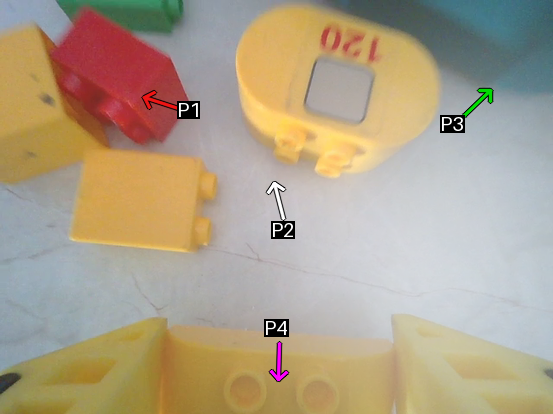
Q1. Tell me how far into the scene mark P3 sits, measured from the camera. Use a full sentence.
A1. The distance between the lens and mark P3 is 13.8 centimetres.

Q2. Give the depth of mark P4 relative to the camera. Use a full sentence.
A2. Judging by eye, mark P4 is 7.2 centimetres from the camera.

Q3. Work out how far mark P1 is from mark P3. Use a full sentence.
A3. Mark P3 lies at a distance from mark P1 of about 13.4 centimetres.

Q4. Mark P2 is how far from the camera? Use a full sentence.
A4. The depth of mark P2 is 12.8 centimetres.

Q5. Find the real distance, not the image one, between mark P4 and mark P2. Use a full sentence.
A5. The straight-line distance between mark P4 and mark P2 is 7.2 centimetres.

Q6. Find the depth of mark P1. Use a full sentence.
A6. Mark P1 is at a depth of 10.2 centimetres.

